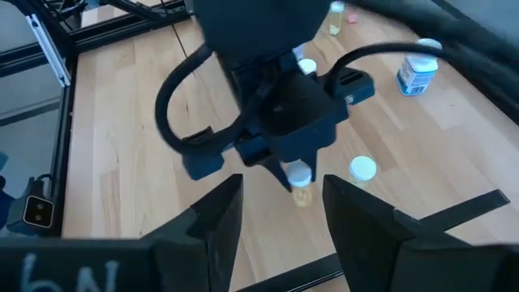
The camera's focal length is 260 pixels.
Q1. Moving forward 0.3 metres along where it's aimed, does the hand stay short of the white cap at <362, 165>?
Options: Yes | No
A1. No

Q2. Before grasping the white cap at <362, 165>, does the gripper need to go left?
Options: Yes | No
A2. No

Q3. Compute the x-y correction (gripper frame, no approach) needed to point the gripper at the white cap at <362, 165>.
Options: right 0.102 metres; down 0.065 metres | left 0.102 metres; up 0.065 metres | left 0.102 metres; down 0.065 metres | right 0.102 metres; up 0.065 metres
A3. right 0.102 metres; down 0.065 metres

